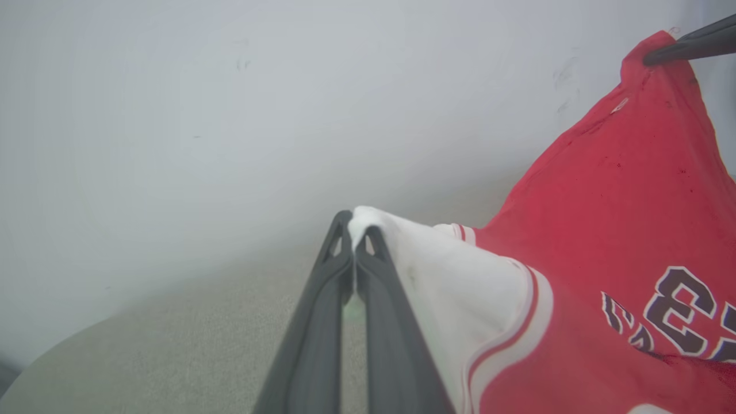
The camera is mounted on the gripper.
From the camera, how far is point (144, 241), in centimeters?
54.2
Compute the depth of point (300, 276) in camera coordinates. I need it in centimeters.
36.1
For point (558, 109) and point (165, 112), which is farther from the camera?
point (558, 109)
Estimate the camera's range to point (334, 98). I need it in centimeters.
51.4
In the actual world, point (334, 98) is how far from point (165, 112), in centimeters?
28.4
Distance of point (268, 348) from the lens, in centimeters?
27.9
